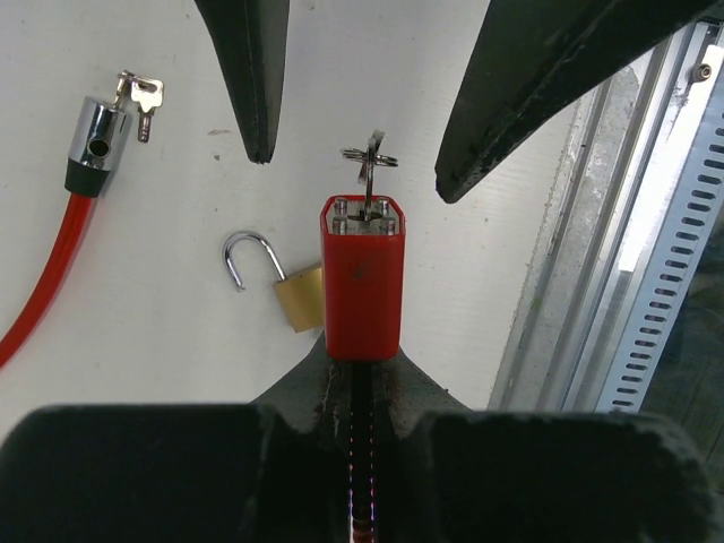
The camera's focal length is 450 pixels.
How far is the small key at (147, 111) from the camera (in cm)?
27.6
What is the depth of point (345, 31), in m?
0.28
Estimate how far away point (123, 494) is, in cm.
3.1
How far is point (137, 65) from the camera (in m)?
0.28
